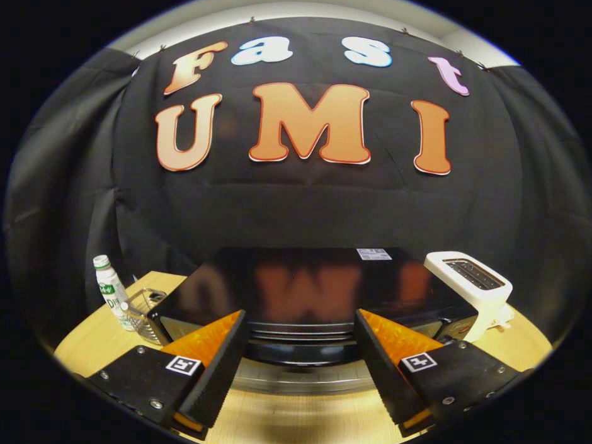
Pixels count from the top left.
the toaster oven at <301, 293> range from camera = 187mm
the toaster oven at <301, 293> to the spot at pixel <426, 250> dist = 582mm
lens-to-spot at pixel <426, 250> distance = 581mm
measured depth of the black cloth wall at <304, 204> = 582mm
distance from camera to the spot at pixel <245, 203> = 596mm
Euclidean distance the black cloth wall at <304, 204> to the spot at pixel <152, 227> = 604mm
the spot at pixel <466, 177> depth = 512mm
